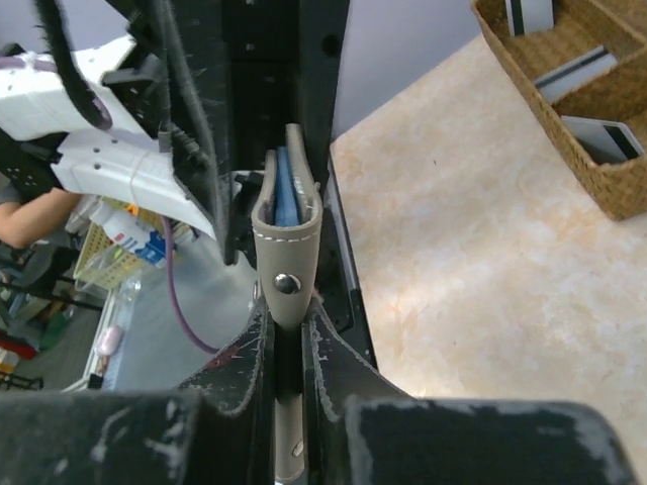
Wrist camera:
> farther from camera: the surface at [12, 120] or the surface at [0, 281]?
The surface at [0, 281].
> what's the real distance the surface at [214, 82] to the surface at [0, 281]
Around 2938 mm.
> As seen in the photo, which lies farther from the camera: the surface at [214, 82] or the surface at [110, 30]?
The surface at [110, 30].
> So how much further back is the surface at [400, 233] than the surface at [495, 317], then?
Around 121 mm.
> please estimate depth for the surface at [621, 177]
Around 317 mm.
